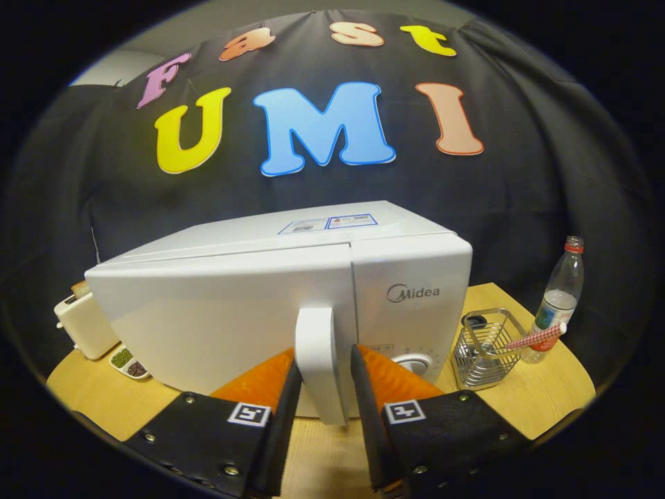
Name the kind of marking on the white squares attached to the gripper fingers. Black-and-white square fiducial markers
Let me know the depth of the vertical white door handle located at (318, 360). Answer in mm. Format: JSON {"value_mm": 107}
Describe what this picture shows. A gripper with orange fingertips is at the handle of a white Midea microwave on a wooden table, with a wire basket and a bottle to the right and colorful letters reading "Fast UMI" on a black cloth behind.
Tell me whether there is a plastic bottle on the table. Yes, there is.
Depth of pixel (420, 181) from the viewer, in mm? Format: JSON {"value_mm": 514}
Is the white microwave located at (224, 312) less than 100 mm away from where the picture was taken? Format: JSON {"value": false}
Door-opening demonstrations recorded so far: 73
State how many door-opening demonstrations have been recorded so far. So far, 73 door-opening demonstrations have been recorded.
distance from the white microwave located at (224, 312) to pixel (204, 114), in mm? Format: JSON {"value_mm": 703}
